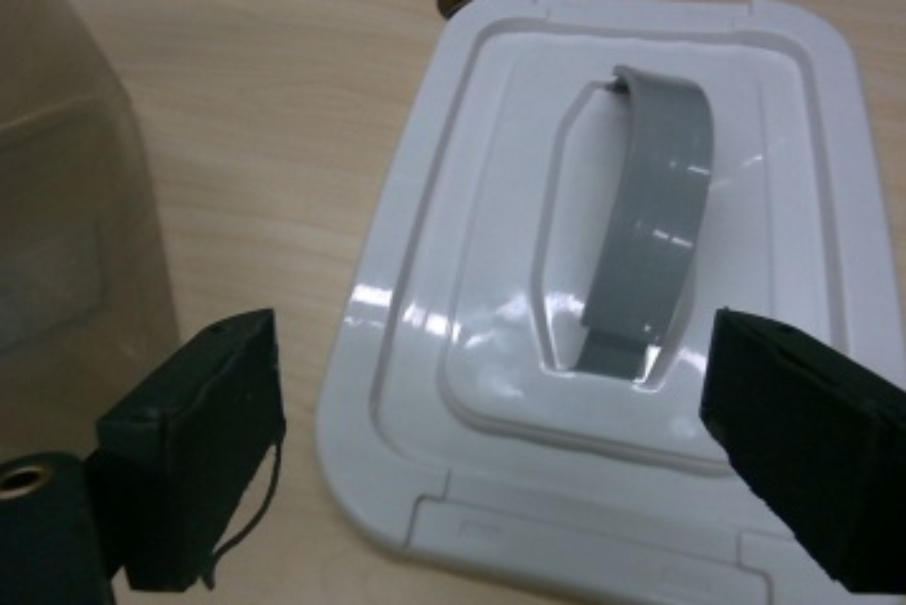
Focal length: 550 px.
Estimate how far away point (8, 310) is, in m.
0.21
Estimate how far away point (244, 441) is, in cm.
8.1
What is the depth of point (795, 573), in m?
0.15
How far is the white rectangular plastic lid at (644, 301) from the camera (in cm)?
17.6
